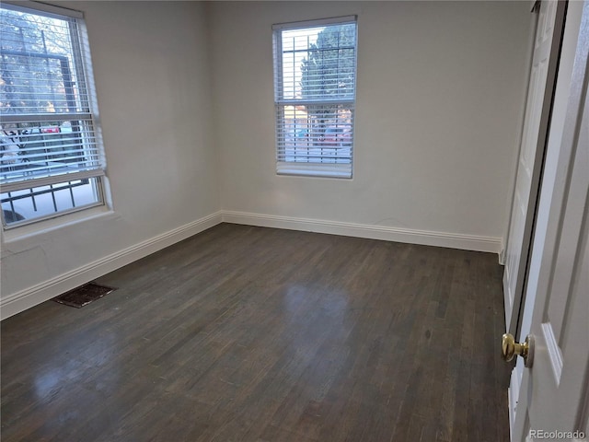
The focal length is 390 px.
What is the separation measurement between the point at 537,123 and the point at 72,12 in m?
3.29

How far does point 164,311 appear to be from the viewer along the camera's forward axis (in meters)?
2.83

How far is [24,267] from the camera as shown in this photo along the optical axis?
9.30ft

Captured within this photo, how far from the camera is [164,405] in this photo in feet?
6.31

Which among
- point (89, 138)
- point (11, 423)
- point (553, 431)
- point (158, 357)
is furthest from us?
point (89, 138)

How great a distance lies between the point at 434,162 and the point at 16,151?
3532mm

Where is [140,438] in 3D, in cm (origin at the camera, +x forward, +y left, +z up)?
(173, 68, -96)

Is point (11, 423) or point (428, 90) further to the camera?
point (428, 90)

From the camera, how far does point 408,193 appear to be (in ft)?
13.4

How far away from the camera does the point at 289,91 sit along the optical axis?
4.34 m

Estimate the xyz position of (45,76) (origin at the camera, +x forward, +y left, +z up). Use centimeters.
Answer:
(289, 184, 106)

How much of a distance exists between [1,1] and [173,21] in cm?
165

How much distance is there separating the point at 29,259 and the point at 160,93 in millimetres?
1928

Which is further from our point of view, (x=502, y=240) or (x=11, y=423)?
(x=502, y=240)

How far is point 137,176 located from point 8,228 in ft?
3.86

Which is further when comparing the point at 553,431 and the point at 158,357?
the point at 158,357

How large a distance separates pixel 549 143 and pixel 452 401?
4.26ft

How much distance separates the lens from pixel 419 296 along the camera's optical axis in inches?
117

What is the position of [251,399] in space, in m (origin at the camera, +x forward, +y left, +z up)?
(1.96, 0.21, -0.89)

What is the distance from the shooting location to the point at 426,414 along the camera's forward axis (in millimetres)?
1842

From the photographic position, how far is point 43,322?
269cm

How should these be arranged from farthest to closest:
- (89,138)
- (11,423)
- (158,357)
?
(89,138) > (158,357) > (11,423)

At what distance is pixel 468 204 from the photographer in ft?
12.7
